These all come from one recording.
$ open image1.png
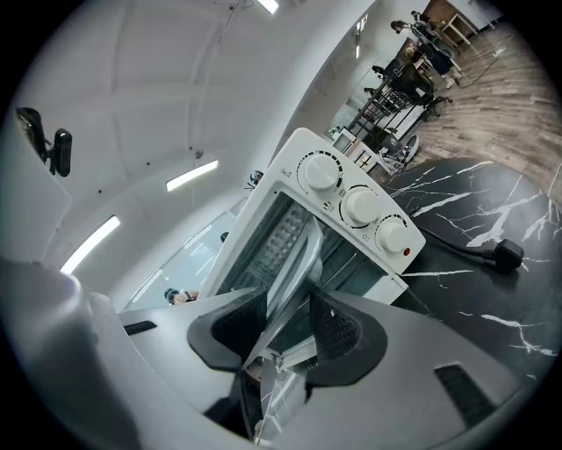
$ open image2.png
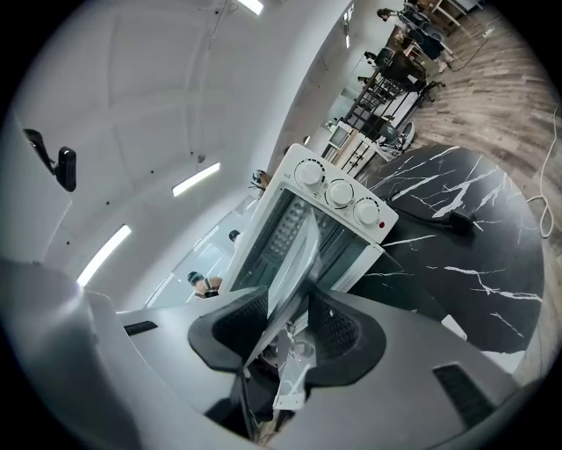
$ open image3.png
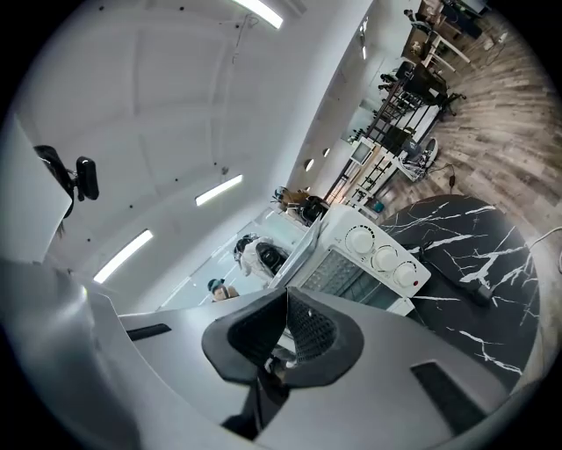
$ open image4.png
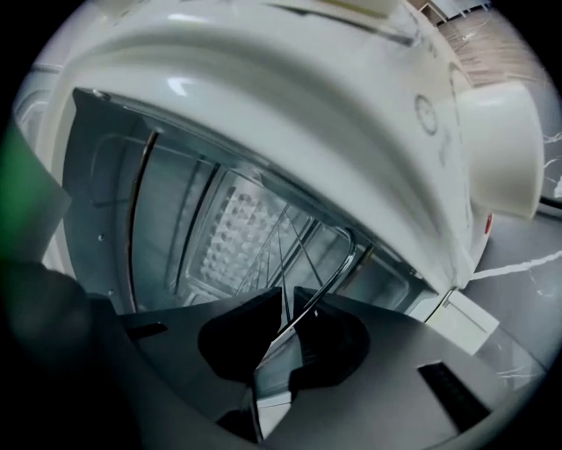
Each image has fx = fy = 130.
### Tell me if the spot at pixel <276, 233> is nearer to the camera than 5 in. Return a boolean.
False

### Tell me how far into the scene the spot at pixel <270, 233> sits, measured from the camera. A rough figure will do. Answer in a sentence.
The depth is 11 in.

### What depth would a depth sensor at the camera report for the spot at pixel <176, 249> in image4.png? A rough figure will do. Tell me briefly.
Estimated at 8 in.

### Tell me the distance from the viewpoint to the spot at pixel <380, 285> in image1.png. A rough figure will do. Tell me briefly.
Maybe 7 in.

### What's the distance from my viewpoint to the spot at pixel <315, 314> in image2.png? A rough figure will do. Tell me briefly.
Roughly 4 in from the viewpoint.

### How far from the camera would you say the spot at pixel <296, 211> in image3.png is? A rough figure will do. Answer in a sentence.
The depth is 64 in.

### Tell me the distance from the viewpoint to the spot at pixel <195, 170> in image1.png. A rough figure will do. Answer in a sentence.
It's roughly 87 in from the lens.

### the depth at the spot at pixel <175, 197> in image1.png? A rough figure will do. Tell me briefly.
Roughly 102 in.

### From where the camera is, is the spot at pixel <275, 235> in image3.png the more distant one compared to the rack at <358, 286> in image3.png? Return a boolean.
True

